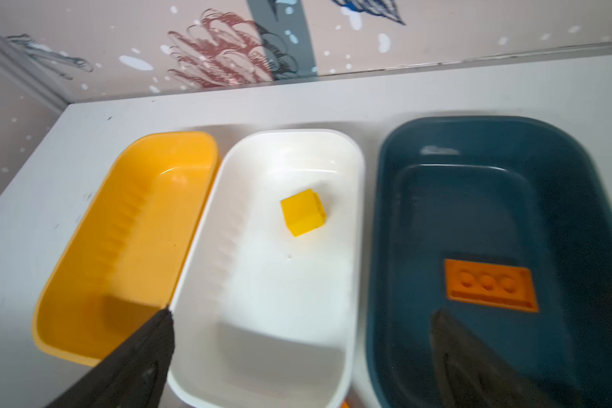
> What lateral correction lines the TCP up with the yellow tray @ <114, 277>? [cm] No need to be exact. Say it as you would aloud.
Left by twenty-four centimetres
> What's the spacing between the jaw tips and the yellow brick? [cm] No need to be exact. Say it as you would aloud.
Eighteen centimetres
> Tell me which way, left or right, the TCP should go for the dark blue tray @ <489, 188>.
Right
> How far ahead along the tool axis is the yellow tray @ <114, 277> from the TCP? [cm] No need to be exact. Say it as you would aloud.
Eighteen centimetres
